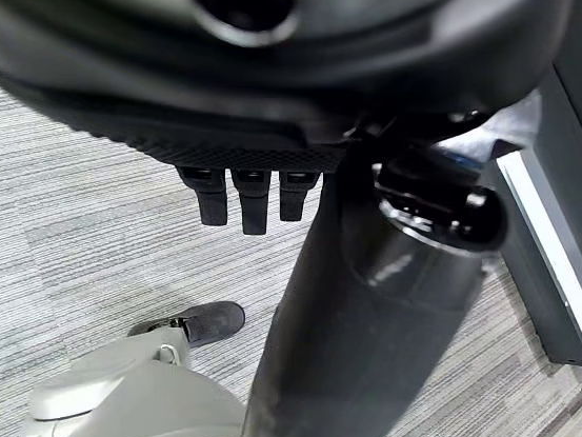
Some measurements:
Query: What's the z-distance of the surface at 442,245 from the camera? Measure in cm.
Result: 6.6 cm
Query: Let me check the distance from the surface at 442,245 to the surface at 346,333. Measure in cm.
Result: 3.3 cm
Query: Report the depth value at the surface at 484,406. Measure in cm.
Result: 73.0 cm
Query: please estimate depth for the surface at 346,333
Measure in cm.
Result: 8.1 cm
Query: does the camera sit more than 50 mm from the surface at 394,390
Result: Yes
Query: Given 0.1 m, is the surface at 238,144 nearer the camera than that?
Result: Yes
